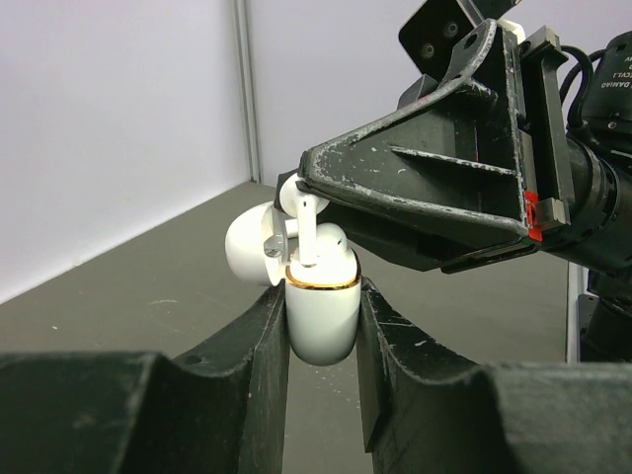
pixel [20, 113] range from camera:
540 millimeters.
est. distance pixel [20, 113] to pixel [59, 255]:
225 millimeters.
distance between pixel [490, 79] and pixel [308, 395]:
353 millimeters.
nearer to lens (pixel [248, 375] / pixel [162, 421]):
Pixel [162, 421].
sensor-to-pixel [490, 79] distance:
162 millimeters.
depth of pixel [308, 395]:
411 millimeters.
